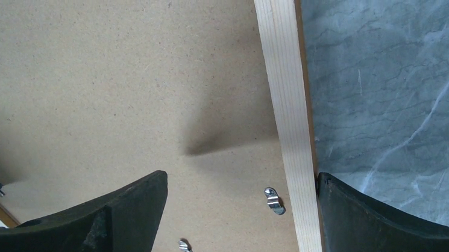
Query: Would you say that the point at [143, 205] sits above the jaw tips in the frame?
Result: No
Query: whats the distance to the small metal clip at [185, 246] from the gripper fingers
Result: Around 11.4 centimetres
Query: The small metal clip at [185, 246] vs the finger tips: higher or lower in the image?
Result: Lower
